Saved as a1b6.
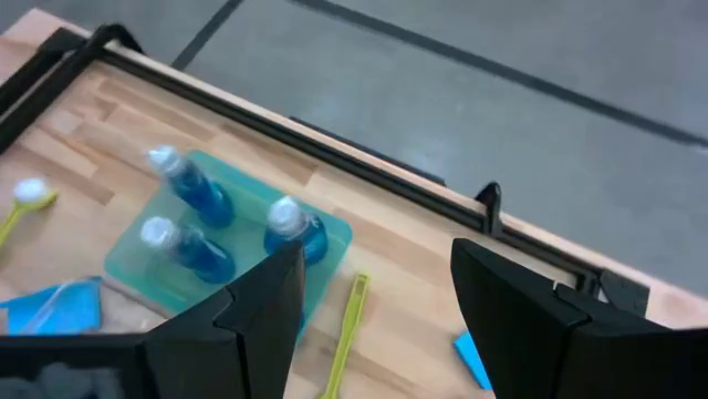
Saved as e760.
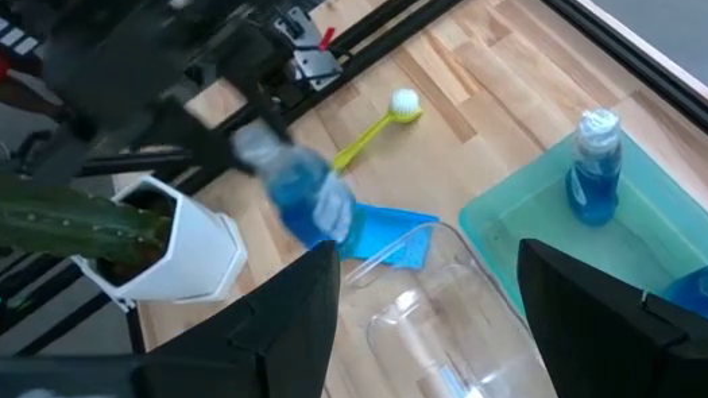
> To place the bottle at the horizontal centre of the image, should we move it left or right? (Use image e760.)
Left.
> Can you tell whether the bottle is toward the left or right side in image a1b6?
Left.
